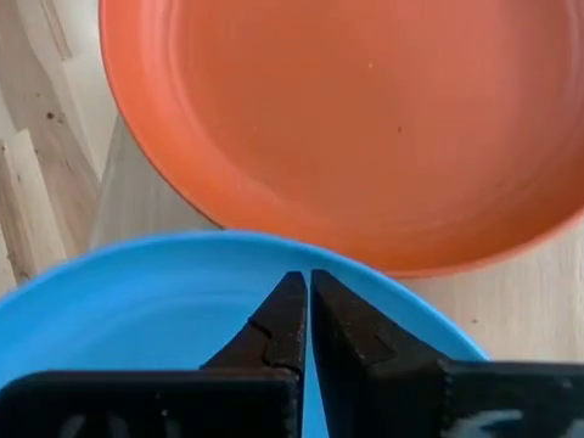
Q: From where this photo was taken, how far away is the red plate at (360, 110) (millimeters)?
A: 151 mm.
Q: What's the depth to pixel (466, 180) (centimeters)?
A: 14.5 cm.
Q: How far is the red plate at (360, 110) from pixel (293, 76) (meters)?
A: 0.029 m.
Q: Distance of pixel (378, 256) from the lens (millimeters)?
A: 132 mm.
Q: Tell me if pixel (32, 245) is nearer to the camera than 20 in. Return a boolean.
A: True
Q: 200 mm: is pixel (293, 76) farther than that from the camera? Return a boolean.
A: False
